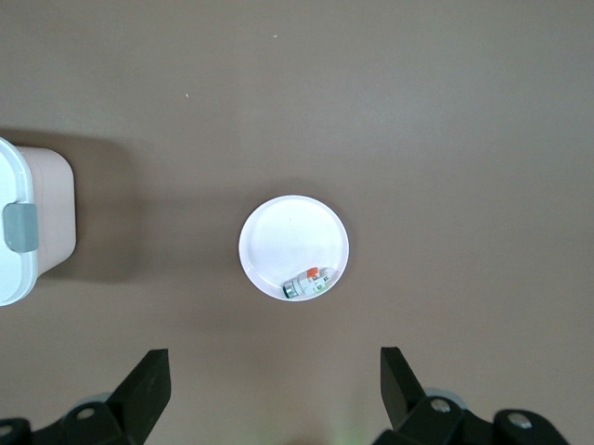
At what distance from the camera does pixel <137, 278> appear? (Unit: mm) Number only.
=> 641
Give the depth of pixel <399, 354> relative to the camera. (Unit: mm) Number only.
=> 139
Which of pixel <147, 408> and pixel <410, 293> is at the front, depth-wise?
=> pixel <147, 408>
Camera-to-pixel <556, 198> range? (Unit: mm) Number only.
=> 590
What depth would a depth sensor at the camera report for pixel <321, 236>? (Unit: mm) Number only.
=> 612
Can you tell how far pixel <412, 16> is from the camera? (Unit: mm) Number only.
=> 541
Pixel <321, 236> from pixel <410, 293>, distance? (Unit: mm) Number only.
=> 188
